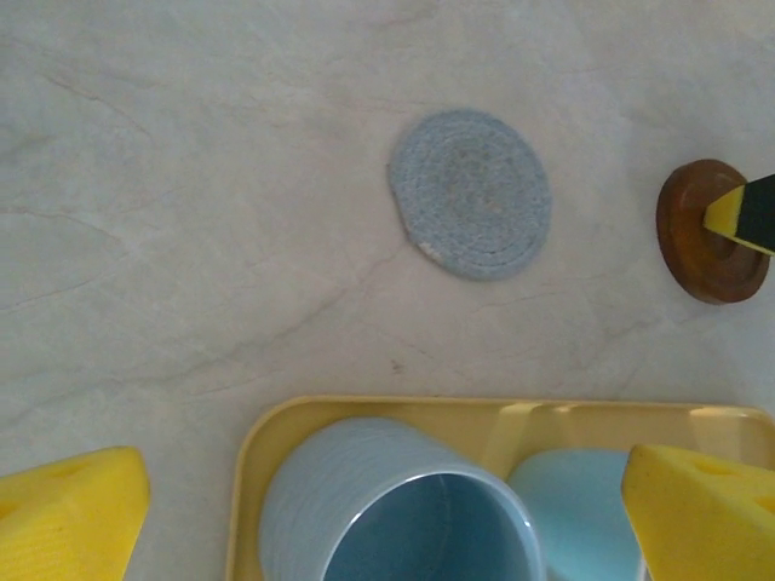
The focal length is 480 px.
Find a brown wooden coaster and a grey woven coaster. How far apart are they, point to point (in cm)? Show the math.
Brown wooden coaster: at (719, 271), depth ≈ 34.0 cm
Grey woven coaster: at (469, 184), depth ≈ 28.3 cm
Difference across the image ≈ 19.9 cm
Depth difference = 34.0 - 28.3 = 5.7 cm
Distance = sqrt(difference across the image^2 + depth difference^2) = sqrt(19.9^2 + 5.7^2) = 20.7 cm
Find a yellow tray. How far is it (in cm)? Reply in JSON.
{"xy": [497, 432], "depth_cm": 27.3}
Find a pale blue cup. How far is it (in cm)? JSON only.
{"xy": [340, 529], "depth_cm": 15.3}
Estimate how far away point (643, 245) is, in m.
0.335
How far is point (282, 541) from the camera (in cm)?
18.0
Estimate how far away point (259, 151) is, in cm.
24.7
